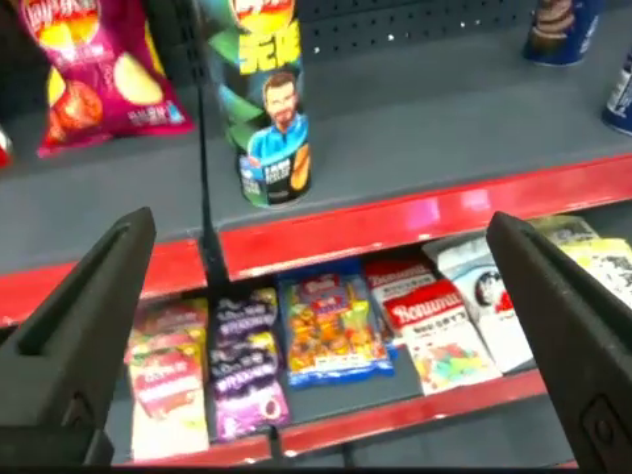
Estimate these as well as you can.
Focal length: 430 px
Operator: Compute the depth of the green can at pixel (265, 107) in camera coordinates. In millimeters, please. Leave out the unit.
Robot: 293
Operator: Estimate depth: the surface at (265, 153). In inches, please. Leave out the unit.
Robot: 12.5
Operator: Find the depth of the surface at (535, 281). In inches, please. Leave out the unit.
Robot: 4.2
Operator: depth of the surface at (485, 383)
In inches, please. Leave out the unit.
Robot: 26.4
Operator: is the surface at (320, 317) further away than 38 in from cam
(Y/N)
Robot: N
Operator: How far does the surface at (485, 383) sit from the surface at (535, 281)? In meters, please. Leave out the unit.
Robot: 0.640
